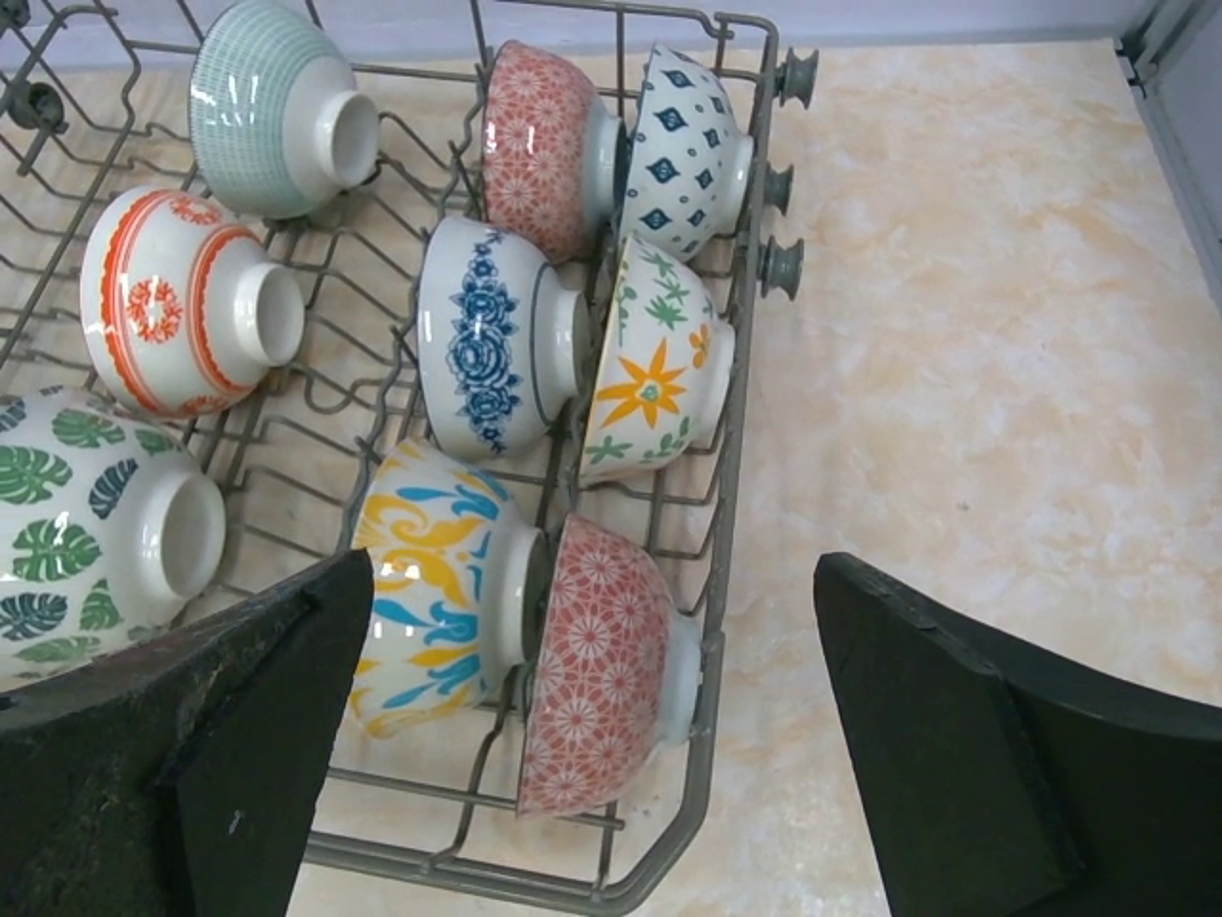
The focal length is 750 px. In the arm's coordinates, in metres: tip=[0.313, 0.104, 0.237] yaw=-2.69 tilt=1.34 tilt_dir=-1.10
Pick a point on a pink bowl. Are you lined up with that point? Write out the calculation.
Pink bowl: pixel (613, 688)
Going straight down, the gripper lands at: (611, 676)
Gap right in the picture: about 0.001 m
Gap up in the picture: about -0.004 m
Picture right, in the arm's axes = (cos(yaw), sin(yaw)) = (cos(-2.69), sin(-2.69)) = (-0.900, -0.436)
Picture up, in the arm's axes = (-sin(yaw), cos(yaw)) = (0.436, -0.900)
Move = gap right * picture right + gap up * picture up = 0.001 * (-0.900, -0.436) + (-0.004) * (0.436, -0.900) = (-0.003, 0.003) m
Target = tip + move = (0.313, 0.104) + (-0.003, 0.003) = (0.310, 0.107) m
Distance to move = sqrt((-0.003)^2 + 0.003^2) = 0.004 m
Lined up (within 0.02 m)? 0.004 < 0.02, so yes
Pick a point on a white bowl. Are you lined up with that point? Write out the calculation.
White bowl: pixel (503, 333)
Going straight down, the gripper lands at: (611, 676)
Gap right in the picture: about -0.044 m
Gap up in the picture: about 0.135 m
Picture right, in the arm's axes = (cos(yaw), sin(yaw)) = (cos(-2.69), sin(-2.69)) = (-0.900, -0.436)
Picture up, in the arm's axes = (-sin(yaw), cos(yaw)) = (0.436, -0.900)
Move = gap right * picture right + gap up * picture up = -0.044 * (-0.900, -0.436) + 0.135 * (0.436, -0.900) = (0.098, -0.102) m
Target = tip + move = (0.313, 0.104) + (0.098, -0.102) = (0.411, 0.002) m
Distance to move = sqrt(0.098^2 + (-0.102)^2) = 0.141 m
Lined up (within 0.02 m)? 0.141 >= 0.02, so no
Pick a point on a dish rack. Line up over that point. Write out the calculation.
Dish rack: pixel (294, 453)
Going straight down, the gripper lands at: (611, 676)
Gap right in the picture: about -0.175 m
Gap up in the picture: about 0.137 m
Picture right, in the arm's axes = (cos(yaw), sin(yaw)) = (cos(-2.69), sin(-2.69)) = (-0.900, -0.436)
Picture up, in the arm's axes = (-sin(yaw), cos(yaw)) = (0.436, -0.900)
Move = gap right * picture right + gap up * picture up = -0.175 * (-0.900, -0.436) + 0.137 * (0.436, -0.900) = (0.217, -0.047) m
Target = tip + move = (0.313, 0.104) + (0.217, -0.047) = (0.530, 0.057) m
Distance to move = sqrt(0.217^2 + (-0.047)^2) = 0.222 m
Already lined up (within 0.02 m)? 0.222 >= 0.02, so no
